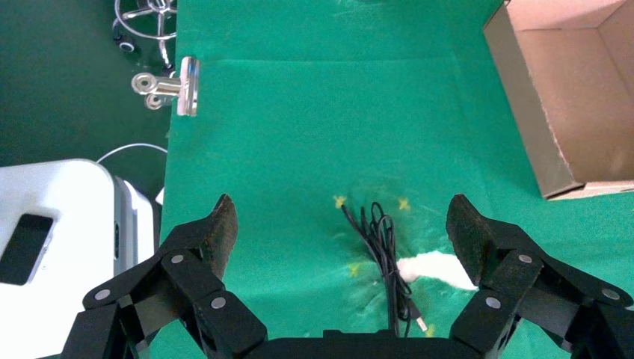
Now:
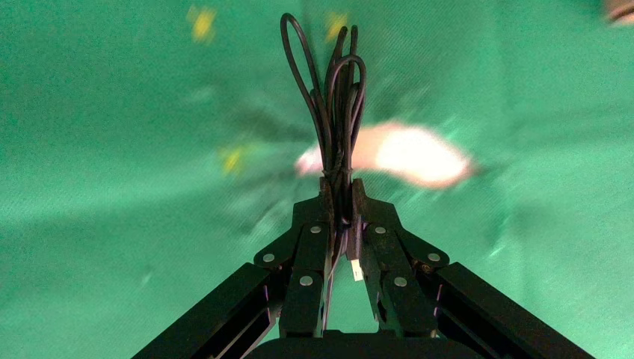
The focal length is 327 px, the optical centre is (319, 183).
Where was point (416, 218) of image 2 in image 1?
[457, 307]
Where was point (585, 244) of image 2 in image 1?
hidden
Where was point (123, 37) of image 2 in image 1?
[304, 209]
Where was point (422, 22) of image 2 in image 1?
[446, 199]
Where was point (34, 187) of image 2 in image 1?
[258, 279]
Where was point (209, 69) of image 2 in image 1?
[343, 223]
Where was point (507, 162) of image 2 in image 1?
hidden
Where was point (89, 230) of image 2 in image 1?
[281, 304]
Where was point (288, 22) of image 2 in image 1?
[380, 201]
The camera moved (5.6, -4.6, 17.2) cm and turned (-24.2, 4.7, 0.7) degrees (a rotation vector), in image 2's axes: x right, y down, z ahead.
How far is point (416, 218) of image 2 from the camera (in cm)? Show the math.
Same point in image 1: (457, 307)
Lens distortion: small
With the camera's turn undone = (457, 307) rotated by (24.2, -4.7, -0.7) degrees = (419, 161)
Disparity in y = 161 - 218 = -57 px
Pixels from centre = 161 - 183 = -22 px
Depth = (focal length * move down - pixels from centre * move ahead) / disparity = (327 * (-4.6) - (-22) * 17.2) / (-57) = (-1504.2 - (-378.4)) / (-57) = -1125.8 / (-57) = 19.8 cm
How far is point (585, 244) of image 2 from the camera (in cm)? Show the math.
Same point in image 1: hidden, so can't triangulate
Estimated depth ~ 22.9 cm
